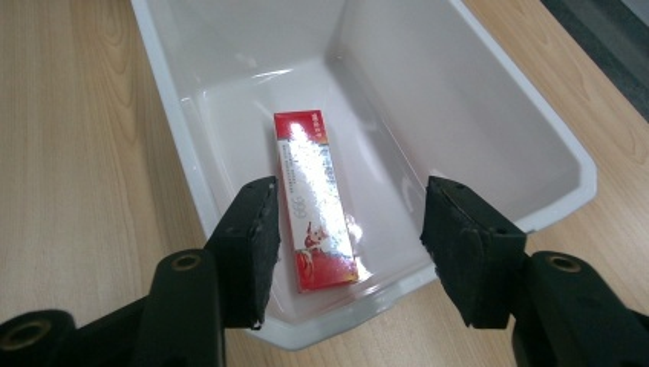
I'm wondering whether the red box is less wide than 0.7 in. no
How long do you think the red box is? 5.6 in, roughly.
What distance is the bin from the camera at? About 10.0 in.
